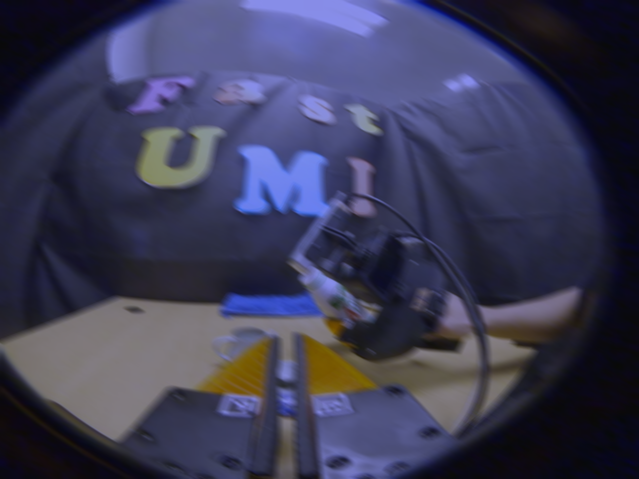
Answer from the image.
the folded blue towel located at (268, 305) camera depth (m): 0.670
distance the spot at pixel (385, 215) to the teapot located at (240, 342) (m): 0.961
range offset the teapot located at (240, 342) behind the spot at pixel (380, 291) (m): 0.082
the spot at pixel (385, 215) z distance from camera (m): 1.058
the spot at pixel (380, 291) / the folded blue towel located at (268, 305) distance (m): 0.556
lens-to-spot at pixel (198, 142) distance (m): 0.706
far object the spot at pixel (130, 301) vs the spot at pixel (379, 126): spot at pixel (379, 126)
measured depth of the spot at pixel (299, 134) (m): 0.906
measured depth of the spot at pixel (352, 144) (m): 1.023
